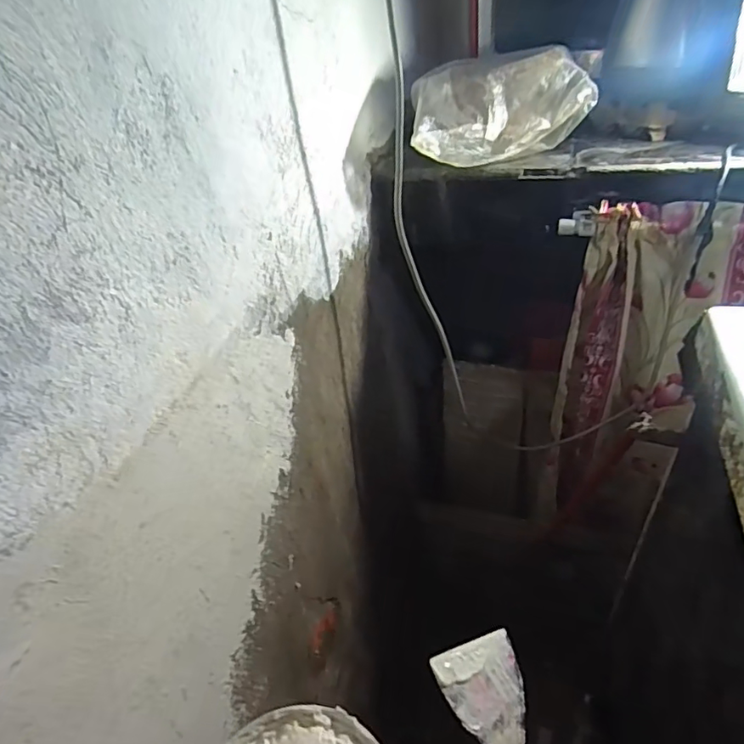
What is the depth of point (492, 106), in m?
0.709
